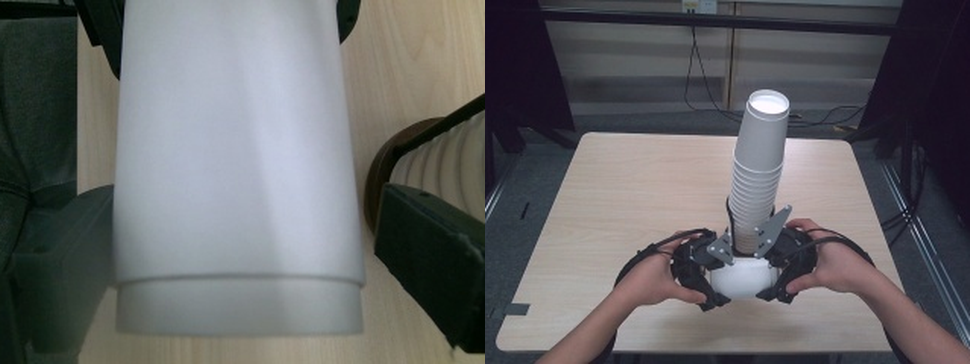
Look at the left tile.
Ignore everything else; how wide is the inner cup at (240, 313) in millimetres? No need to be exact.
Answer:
14 millimeters
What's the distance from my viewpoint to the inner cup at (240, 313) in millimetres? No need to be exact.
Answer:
78 millimeters
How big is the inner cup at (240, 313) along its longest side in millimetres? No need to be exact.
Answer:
64 millimeters
